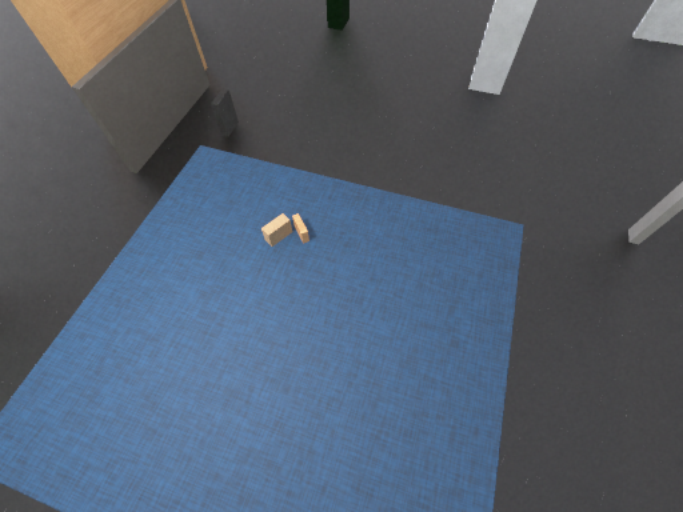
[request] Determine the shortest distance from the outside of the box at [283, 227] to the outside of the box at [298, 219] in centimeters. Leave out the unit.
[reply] 1.2
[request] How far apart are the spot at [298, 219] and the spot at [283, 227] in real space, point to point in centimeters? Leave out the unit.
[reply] 4.7
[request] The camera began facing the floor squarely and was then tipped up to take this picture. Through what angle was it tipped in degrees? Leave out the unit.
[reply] 31
